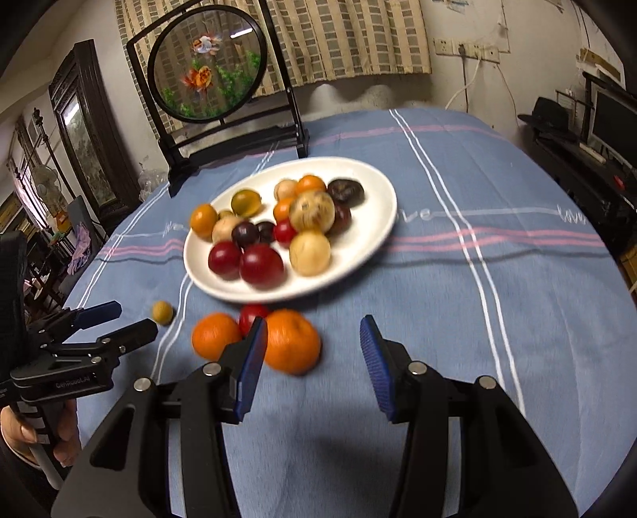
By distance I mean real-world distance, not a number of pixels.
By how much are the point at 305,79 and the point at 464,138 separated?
2.661 feet

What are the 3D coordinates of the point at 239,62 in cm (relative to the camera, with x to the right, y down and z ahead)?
(-15.8, -41.4, 37.2)

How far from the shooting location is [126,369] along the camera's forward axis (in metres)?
0.197

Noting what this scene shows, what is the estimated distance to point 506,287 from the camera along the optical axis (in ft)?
0.540

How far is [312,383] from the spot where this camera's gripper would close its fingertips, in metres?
0.062

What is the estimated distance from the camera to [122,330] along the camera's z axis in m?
0.127

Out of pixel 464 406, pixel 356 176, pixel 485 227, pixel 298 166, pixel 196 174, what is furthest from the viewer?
pixel 196 174

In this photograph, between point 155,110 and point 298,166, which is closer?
point 298,166

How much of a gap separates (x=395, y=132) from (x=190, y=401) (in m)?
0.511

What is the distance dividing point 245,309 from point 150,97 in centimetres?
60.2

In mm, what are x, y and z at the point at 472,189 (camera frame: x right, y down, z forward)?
(200, -90, 256)

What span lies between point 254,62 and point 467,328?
0.565m

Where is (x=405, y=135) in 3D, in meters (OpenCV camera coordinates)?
(0.173, -0.238, 0.402)

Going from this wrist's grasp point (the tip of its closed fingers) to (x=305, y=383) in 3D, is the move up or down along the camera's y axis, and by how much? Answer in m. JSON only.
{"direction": "down", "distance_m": 0.054}

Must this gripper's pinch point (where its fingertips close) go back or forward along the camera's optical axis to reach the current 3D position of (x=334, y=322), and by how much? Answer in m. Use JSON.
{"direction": "forward", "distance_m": 0.066}

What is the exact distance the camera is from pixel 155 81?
370 mm

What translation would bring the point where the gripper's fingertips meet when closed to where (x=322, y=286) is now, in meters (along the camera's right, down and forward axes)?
(0.004, -0.017, 0.056)

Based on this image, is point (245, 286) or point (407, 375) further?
point (245, 286)

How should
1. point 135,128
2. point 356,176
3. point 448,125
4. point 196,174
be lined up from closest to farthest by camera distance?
point 356,176
point 448,125
point 196,174
point 135,128

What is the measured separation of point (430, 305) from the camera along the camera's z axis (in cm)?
18.0

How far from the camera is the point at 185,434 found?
0.045m

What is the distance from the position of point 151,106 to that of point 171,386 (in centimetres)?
65.5

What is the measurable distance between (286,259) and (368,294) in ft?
0.312

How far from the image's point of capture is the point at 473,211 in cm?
23.0

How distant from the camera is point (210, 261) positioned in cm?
23.2

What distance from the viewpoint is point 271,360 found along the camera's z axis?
0.504 ft
